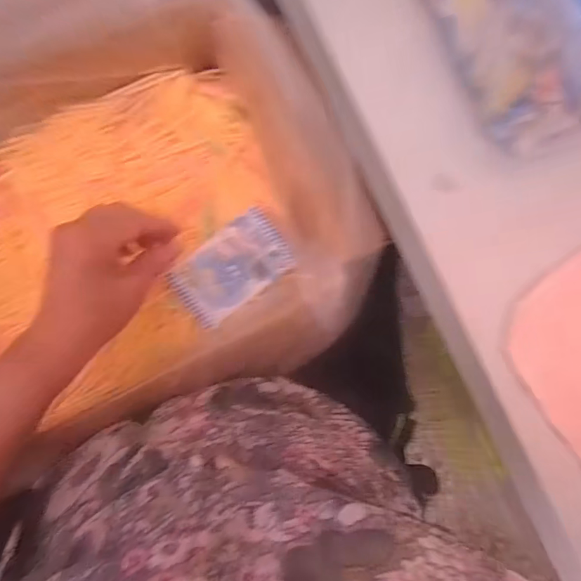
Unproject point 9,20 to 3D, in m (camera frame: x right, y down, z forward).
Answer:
(-0.247, -0.237, 0.347)

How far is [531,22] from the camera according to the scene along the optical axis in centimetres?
26.5

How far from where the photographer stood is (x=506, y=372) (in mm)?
337

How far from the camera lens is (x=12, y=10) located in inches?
13.68

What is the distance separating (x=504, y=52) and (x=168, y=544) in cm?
38.6

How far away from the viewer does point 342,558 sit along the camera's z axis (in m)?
0.191

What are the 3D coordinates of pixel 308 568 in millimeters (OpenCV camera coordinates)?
(9, 139, 190)

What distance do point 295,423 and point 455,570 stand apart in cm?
14.6

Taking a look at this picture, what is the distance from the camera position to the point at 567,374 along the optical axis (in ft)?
1.134

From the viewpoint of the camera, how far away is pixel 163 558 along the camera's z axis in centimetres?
19.2

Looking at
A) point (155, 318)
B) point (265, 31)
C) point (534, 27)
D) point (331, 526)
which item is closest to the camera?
point (331, 526)

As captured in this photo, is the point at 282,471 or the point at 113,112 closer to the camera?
the point at 282,471

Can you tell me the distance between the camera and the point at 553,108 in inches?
10.99

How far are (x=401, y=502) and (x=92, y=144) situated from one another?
1.451 feet

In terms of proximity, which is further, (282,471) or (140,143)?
(140,143)

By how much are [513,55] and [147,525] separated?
38.9 cm

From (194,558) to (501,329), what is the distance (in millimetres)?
293

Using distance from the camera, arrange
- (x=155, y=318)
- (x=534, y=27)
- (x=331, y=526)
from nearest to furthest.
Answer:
(x=331, y=526) → (x=534, y=27) → (x=155, y=318)

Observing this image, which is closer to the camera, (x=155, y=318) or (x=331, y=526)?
(x=331, y=526)

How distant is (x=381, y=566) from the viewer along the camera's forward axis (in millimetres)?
191

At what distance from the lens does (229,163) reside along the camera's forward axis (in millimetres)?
374

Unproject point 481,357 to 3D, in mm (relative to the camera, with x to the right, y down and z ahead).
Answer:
(164, 58, 338)

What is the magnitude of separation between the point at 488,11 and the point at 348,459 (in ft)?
1.154
